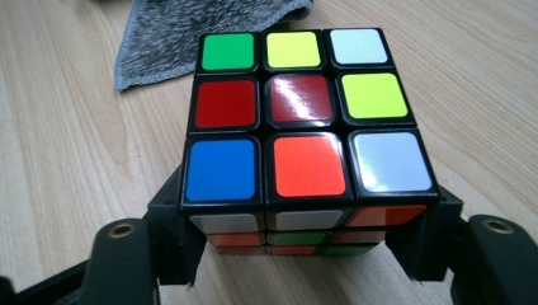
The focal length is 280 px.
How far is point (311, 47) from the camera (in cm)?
8.3
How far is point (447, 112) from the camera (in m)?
0.140
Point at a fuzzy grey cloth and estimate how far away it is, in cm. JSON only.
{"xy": [169, 22], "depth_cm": 16.6}
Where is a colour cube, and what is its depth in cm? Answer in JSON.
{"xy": [307, 179], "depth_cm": 6.3}
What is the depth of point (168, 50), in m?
0.157
